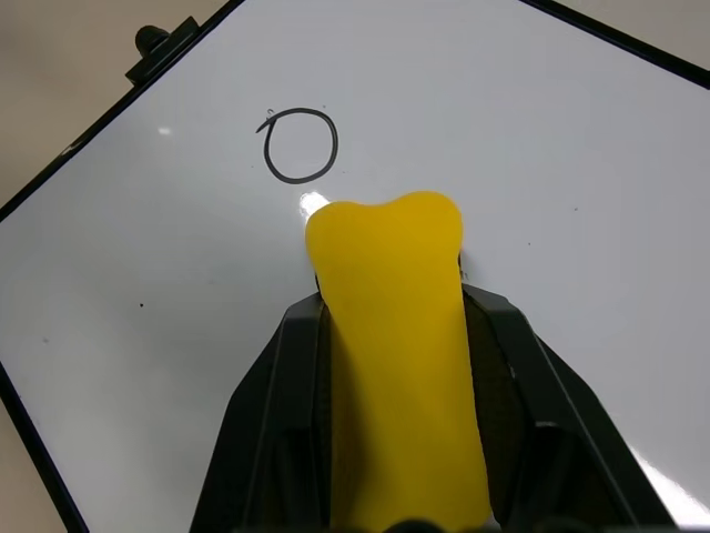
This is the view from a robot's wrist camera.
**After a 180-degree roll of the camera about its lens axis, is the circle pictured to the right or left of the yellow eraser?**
right

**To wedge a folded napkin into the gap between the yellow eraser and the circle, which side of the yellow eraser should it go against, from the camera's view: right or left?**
left

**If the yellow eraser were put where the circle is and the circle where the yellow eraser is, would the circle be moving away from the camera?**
no

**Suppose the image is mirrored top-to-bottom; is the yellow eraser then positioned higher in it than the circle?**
yes

